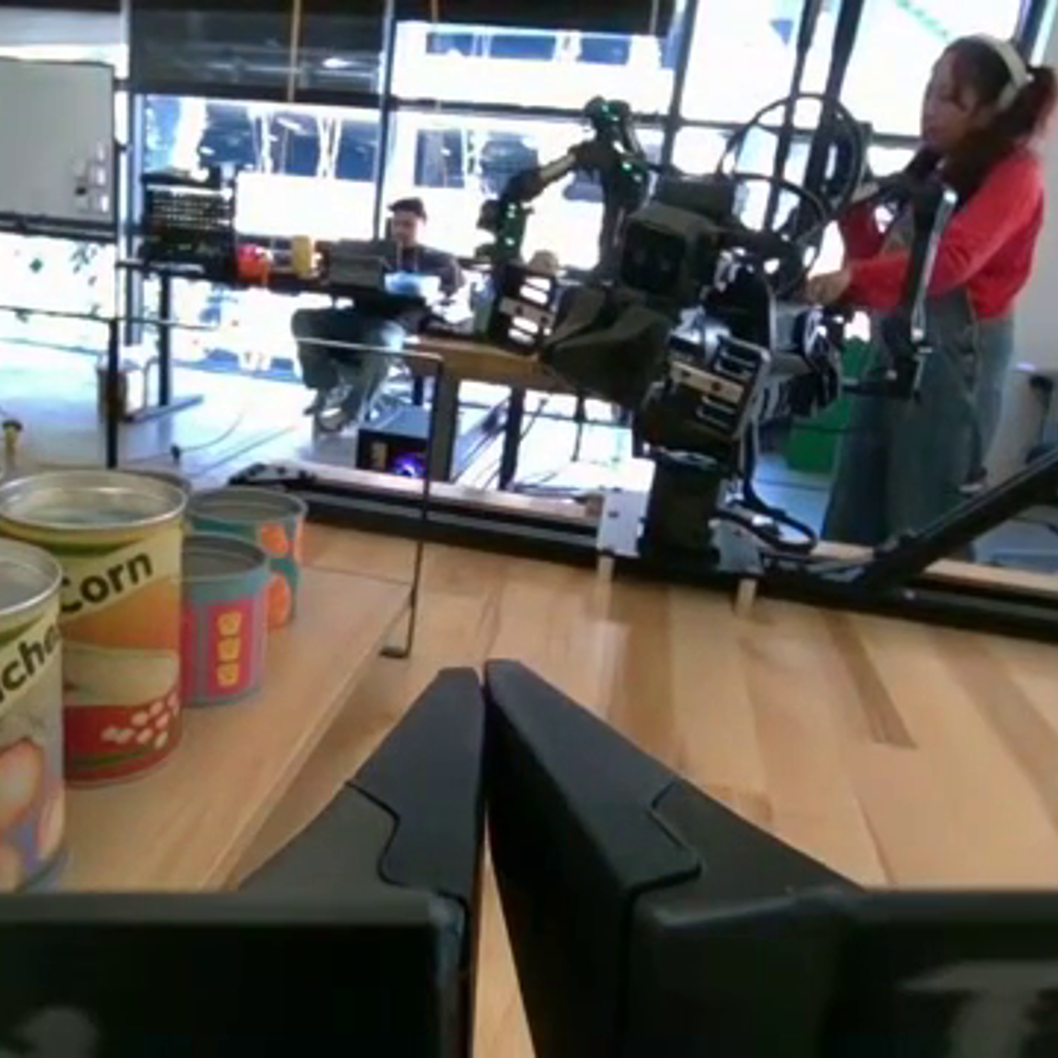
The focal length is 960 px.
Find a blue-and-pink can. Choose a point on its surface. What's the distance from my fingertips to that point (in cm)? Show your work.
Where the fingertips would meet: pixel (477, 704), depth ≈ 11.0 cm
Blue-and-pink can: pixel (224, 562), depth ≈ 42.1 cm
Forward = object depth - fingertip depth = 42.1 - 11.0 = 31.1 cm
Right of the fingertips ≈ -8.2 cm
Down from the fingertips ≈ -0.8 cm
Distance = √(forward² + right² + down²) = √(31.1² + (-8.2)² + (-0.8)²) = 32.2 cm
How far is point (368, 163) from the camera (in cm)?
384.0
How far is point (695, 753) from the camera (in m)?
0.491
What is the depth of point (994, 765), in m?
0.506
